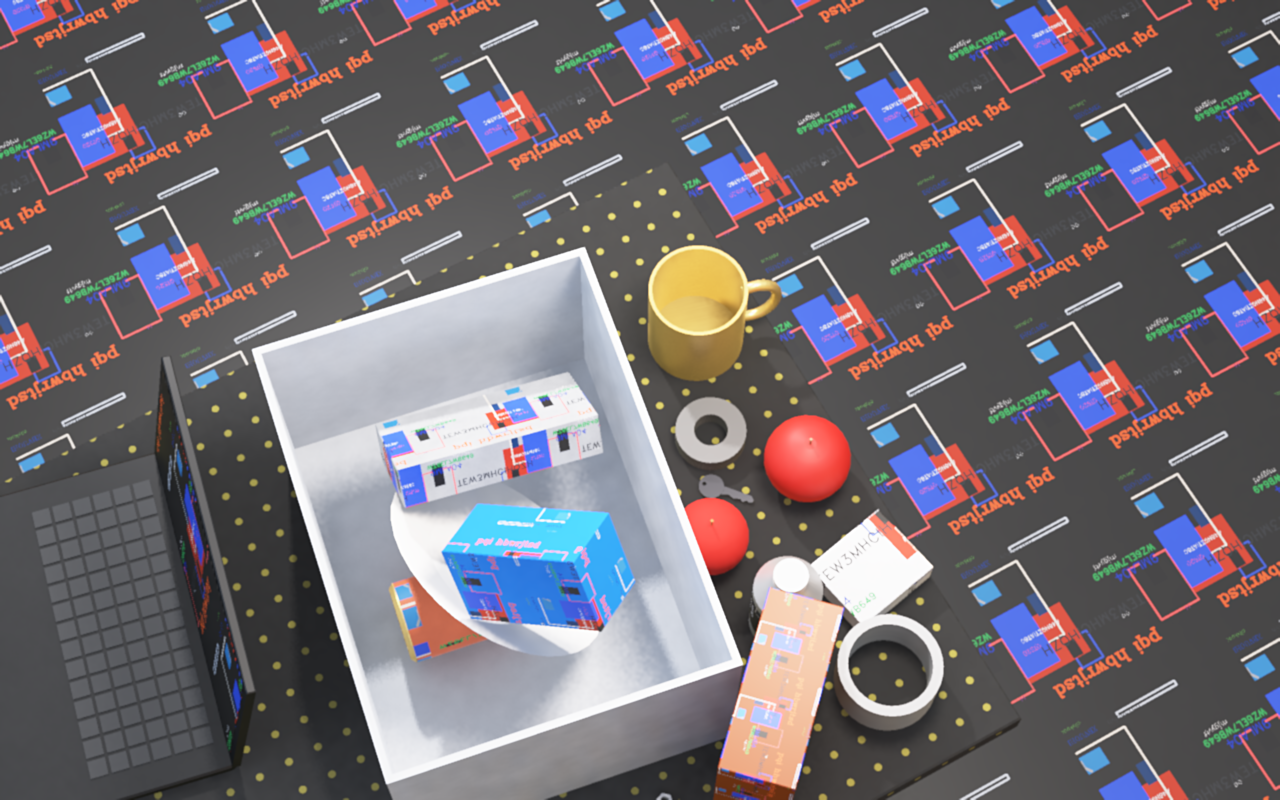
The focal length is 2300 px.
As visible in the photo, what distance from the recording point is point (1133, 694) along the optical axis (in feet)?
9.90

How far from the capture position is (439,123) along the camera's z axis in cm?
335.4

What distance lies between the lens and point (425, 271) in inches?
128.27

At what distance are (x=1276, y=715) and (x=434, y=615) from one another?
4.686 feet

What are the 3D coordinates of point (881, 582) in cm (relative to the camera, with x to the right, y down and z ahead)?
(22.0, 16.6, 208.8)

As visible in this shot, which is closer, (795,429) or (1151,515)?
(795,429)

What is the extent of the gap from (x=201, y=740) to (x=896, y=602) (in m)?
0.64

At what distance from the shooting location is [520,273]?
2.00m

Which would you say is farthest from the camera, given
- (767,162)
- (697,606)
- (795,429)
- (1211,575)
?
(767,162)

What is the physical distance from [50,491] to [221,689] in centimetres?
28.2

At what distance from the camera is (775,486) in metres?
2.12

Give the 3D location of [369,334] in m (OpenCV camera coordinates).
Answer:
(-0.236, -0.057, 2.003)

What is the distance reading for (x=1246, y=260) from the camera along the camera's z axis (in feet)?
10.73

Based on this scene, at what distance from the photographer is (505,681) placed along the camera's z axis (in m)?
2.08

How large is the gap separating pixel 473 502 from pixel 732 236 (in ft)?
4.24

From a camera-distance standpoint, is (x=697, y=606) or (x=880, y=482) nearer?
(x=697, y=606)

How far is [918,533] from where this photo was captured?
3.10m

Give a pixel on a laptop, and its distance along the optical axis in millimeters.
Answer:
[119,629], 2083 millimeters
